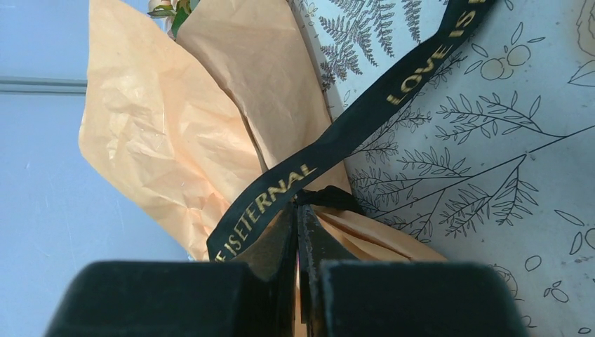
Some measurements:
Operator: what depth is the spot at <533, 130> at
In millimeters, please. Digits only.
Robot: 121
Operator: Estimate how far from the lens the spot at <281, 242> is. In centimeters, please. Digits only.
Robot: 9.3
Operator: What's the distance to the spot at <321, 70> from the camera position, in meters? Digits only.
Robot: 0.225
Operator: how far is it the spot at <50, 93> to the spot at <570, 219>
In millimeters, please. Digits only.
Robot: 960
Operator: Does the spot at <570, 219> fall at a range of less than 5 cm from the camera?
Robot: no
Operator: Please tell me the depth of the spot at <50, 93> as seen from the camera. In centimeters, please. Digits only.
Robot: 72.7
